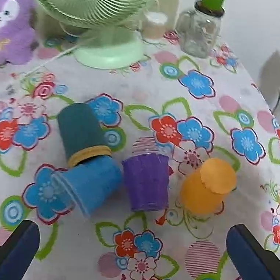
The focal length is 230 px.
Looking at the picture, what's the actual width of the dark teal cup at <80, 133>? I need it in cm. Leave out the unit.
6.2

Measure how far the blue cup at <89, 186> and the purple plush toy at <6, 20> are from each other. I need it in cm. Leave out the unit.
41.0

How far would I have to move to get from the purple cup at <146, 183> to the orange cup at <207, 186> in a straight line? I need it in cm. Leave out the unit.
7.7

